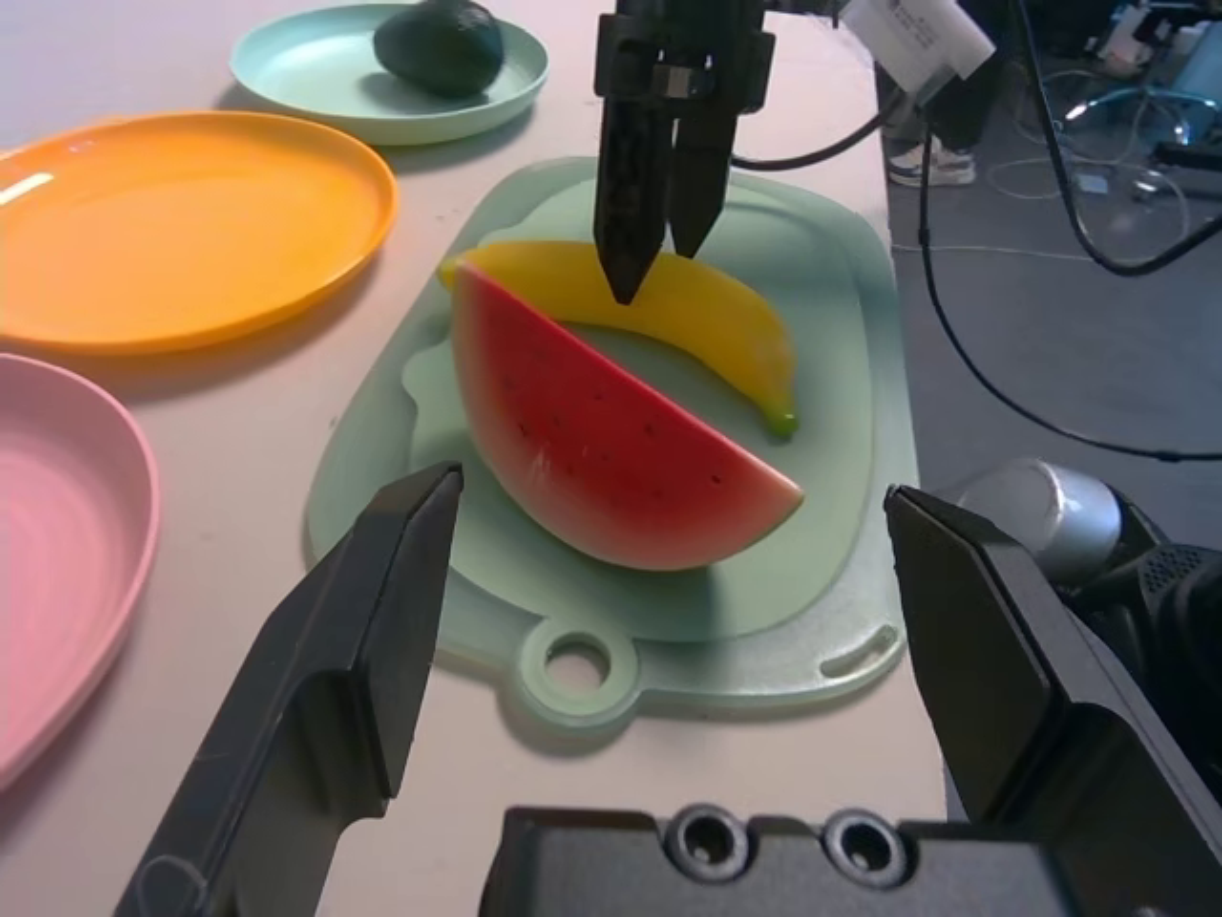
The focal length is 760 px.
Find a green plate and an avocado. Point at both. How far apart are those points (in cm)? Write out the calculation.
Green plate: at (312, 65), depth ≈ 50.4 cm
Avocado: at (443, 46), depth ≈ 46.6 cm
Offset in the image plane ≈ 9.8 cm
Depth offset = 50.4 - 46.6 = 3.8 cm
Straight-line distance = sqrt(offset in the image plane^2 + depth offset^2) = sqrt(9.8^2 + 3.8^2) = 10.5 cm
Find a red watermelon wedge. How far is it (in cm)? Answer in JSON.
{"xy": [631, 478], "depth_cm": 22.5}
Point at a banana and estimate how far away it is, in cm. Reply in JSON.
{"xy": [690, 306], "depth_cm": 33.0}
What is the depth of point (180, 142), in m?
0.41
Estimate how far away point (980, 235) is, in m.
2.07
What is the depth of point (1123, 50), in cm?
266.3
